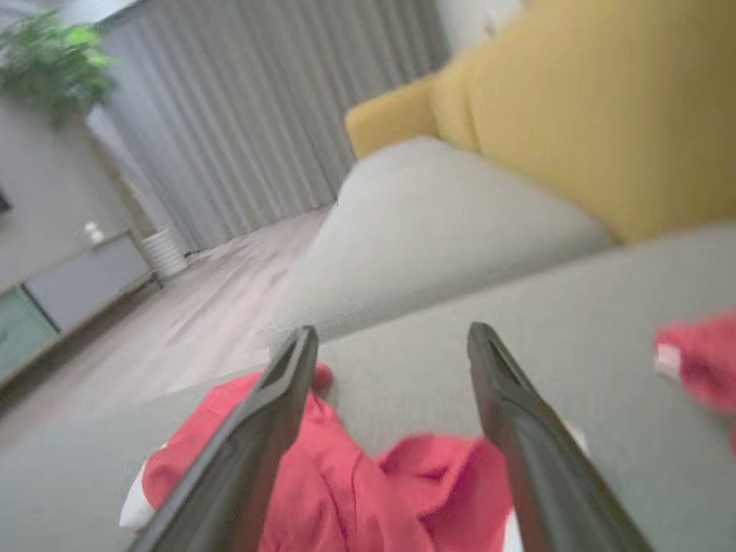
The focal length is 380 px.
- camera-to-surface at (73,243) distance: 8.9 feet
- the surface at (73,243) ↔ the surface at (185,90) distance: 5.4 feet
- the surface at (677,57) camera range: 1.3 feet
